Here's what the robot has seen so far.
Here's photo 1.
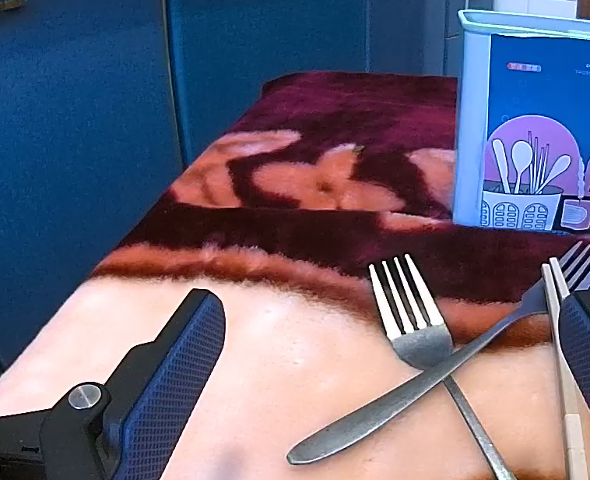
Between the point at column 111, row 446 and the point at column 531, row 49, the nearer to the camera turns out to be the point at column 111, row 446.
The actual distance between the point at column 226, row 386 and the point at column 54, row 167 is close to 48.5 cm.
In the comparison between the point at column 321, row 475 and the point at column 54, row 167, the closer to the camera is the point at column 321, row 475.
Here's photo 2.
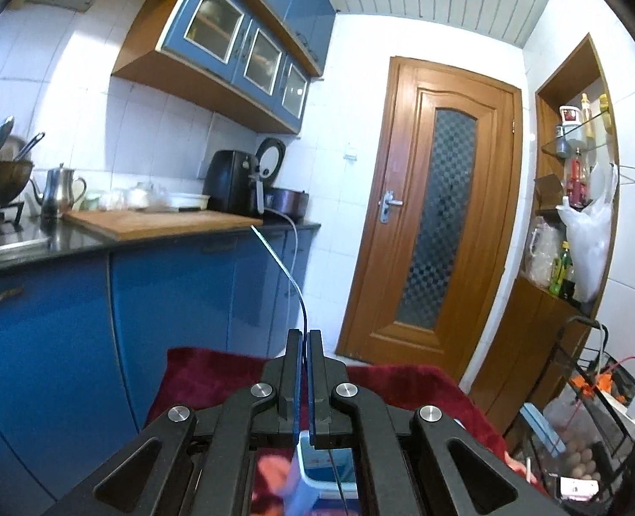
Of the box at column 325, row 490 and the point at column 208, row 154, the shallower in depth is the box at column 325, row 490.
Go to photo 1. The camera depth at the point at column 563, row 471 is 12.5 cm.
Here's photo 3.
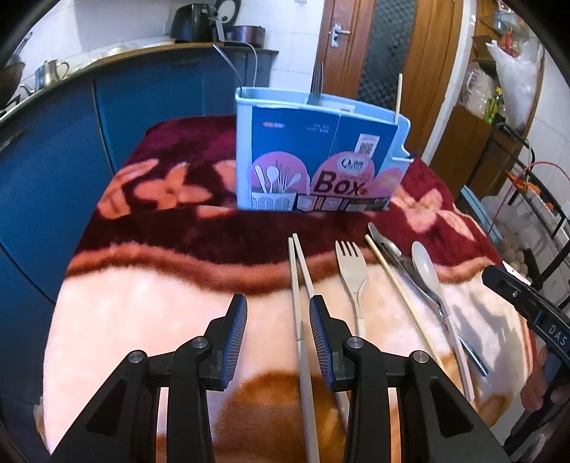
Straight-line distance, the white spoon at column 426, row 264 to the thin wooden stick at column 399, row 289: 4.3 cm.
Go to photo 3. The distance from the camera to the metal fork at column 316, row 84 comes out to 16.8 cm.
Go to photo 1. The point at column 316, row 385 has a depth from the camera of 17.4 cm.
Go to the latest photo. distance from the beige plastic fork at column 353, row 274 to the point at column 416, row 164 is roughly 34.3 cm
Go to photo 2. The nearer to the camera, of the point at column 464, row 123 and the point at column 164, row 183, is the point at column 164, row 183.
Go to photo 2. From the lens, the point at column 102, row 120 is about 63.0 cm away.
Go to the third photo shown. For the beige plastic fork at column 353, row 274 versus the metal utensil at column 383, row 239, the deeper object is the metal utensil.
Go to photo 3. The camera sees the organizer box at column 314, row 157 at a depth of 17.2 cm.
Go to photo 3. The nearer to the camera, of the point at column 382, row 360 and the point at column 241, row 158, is the point at column 382, row 360.
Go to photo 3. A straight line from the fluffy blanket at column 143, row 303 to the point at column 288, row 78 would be 156.4 cm long.
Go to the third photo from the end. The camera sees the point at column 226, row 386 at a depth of 17.7 cm.
